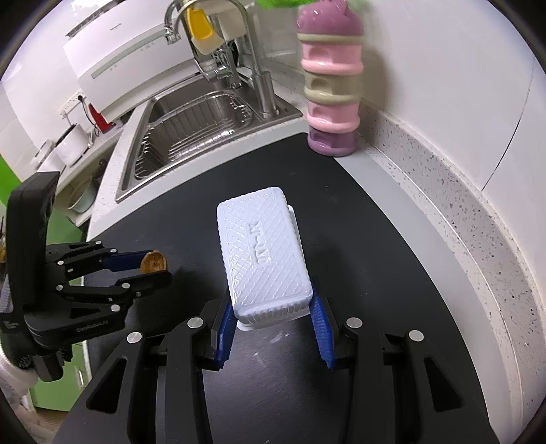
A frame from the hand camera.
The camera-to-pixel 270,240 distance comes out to 4.2 in.
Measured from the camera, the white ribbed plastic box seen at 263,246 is 4.1 in away.
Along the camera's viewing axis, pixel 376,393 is 1.7 in out.
